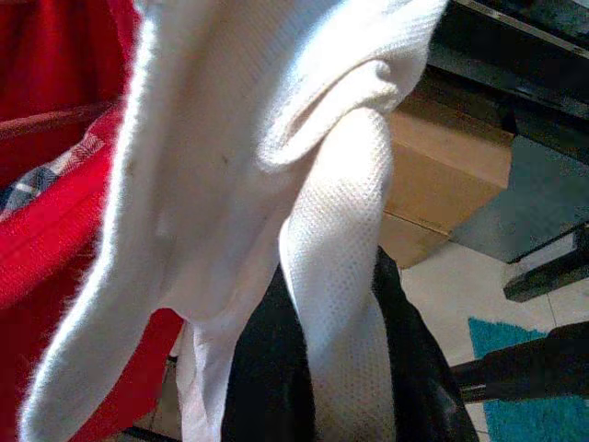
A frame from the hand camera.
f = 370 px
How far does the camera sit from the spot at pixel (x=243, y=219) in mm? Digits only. 95
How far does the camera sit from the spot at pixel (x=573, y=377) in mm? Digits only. 199
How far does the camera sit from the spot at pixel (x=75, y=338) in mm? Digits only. 67
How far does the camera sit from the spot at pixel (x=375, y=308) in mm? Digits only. 62
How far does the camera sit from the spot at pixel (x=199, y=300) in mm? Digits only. 118
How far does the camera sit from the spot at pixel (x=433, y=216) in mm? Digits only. 894
